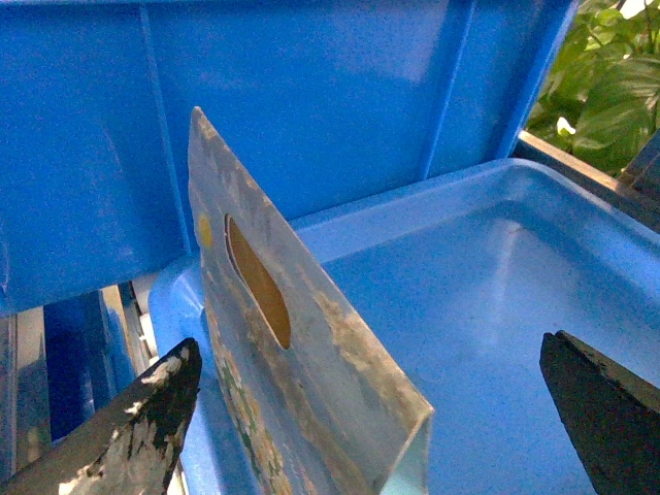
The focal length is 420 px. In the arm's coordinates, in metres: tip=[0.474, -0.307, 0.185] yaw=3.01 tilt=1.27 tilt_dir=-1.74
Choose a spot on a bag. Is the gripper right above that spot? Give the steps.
Bag: pixel (310, 351)
Spot straight below the gripper: (332, 487)
Offset right in the picture ≈ -0.016 m
Offset up in the picture ≈ -0.005 m (measured parallel to the ground, though from here the point appears above the landing spot)
Picture right, in the arm's axes = (cos(yaw), sin(yaw)) = (cos(3.01), sin(3.01)) = (-0.991, 0.131)
Picture up, in the arm's axes = (-sin(yaw), cos(yaw)) = (-0.131, -0.991)
Move = offset right × picture right + offset up × picture up = -0.016 × (-0.991, 0.131) + (-0.005) × (-0.131, -0.991) = (0.017, 0.003) m
New position = tip + move = (0.474, -0.307) + (0.017, 0.003) = (0.491, -0.304) m
Distance to move = √(0.017² + 0.003²) = 0.017 m
Lined up (within 0.02 m)? 0.017 < 0.02, so yes
